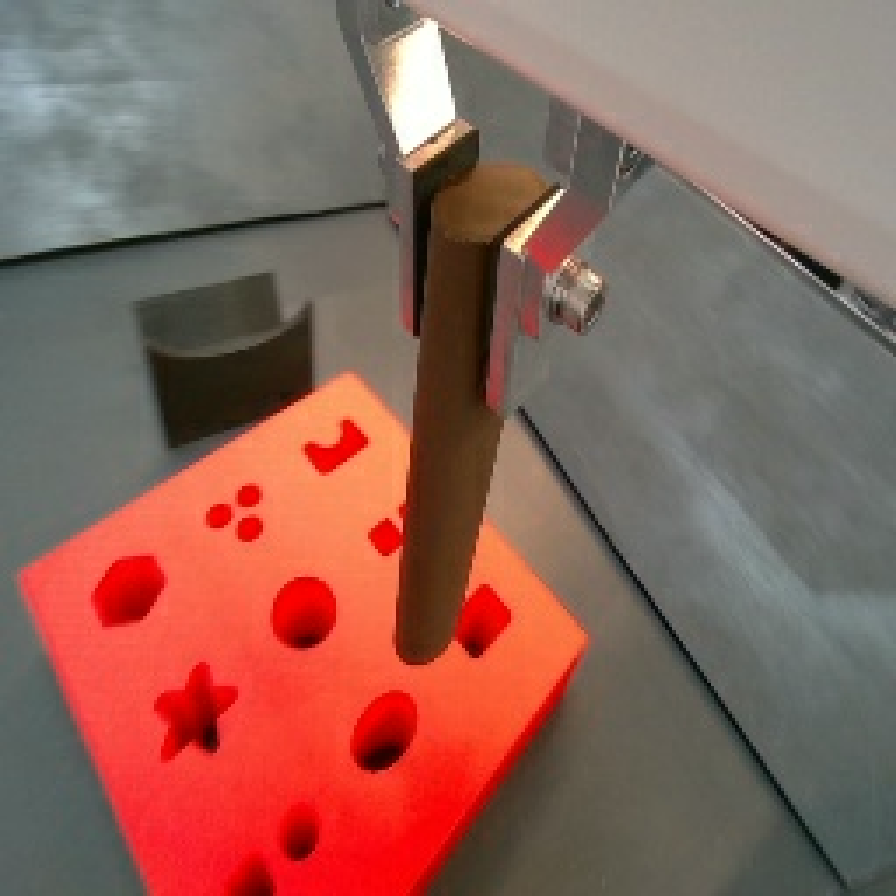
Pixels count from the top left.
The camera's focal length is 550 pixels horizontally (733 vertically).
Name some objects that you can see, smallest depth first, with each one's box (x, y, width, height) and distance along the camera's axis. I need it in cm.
1. red shape sorter block: [21, 374, 563, 522]; 27.4 cm
2. dark curved block: [136, 276, 176, 172]; 40.2 cm

